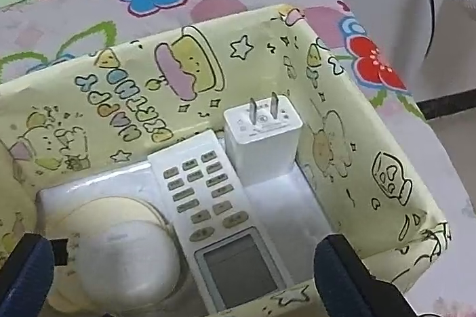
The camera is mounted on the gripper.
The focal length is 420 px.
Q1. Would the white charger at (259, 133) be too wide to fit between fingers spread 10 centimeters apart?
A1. Nope.

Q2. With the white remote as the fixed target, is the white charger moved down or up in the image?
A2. Down.

